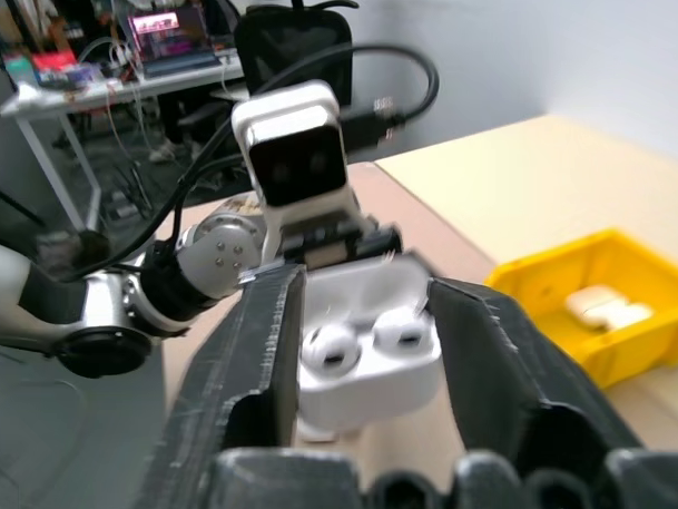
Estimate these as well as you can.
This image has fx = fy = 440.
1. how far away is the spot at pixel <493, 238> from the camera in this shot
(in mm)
567 millimetres
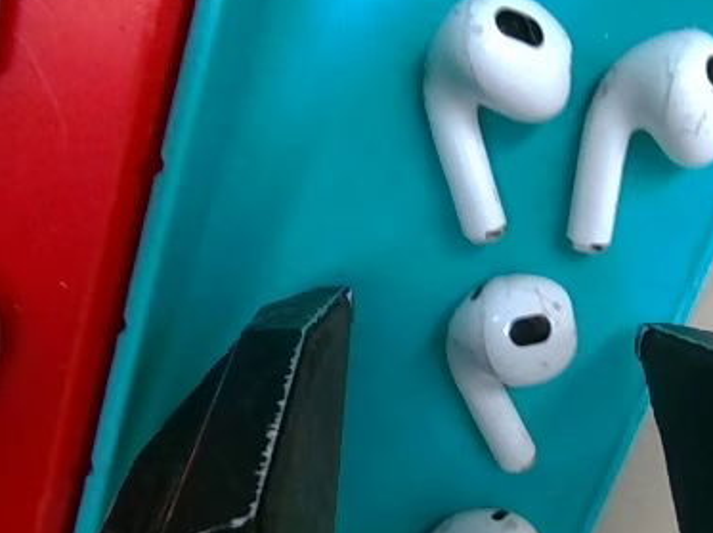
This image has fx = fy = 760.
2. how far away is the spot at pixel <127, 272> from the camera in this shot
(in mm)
92 millimetres
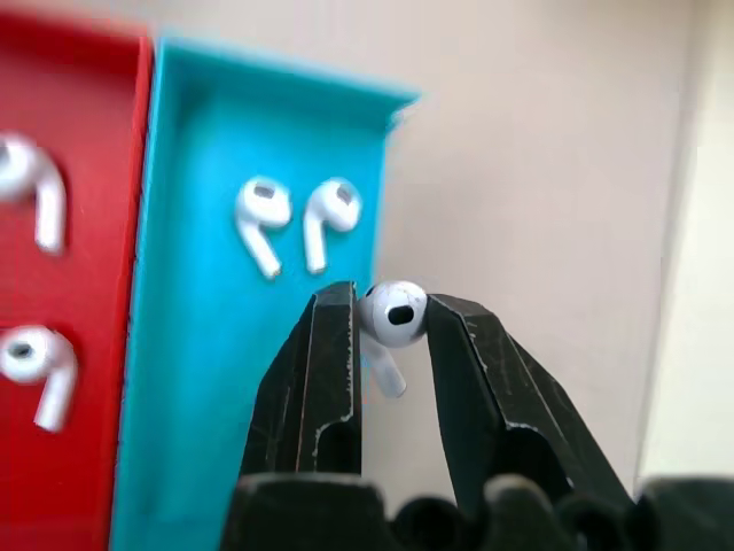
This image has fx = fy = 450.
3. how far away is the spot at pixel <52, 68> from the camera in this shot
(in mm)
129 millimetres
